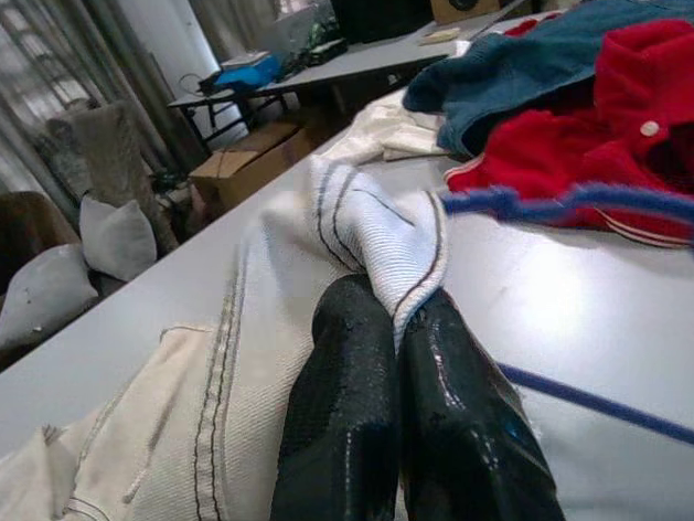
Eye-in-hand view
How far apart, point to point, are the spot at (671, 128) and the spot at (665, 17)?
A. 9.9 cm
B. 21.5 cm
B
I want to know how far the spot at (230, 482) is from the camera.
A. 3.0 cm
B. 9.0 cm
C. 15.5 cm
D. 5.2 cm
B
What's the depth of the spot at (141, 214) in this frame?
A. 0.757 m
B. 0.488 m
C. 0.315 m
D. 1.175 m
D
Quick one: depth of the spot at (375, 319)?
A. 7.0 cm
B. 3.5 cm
A
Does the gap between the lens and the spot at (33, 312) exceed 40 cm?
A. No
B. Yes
B
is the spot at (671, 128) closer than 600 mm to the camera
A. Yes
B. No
A
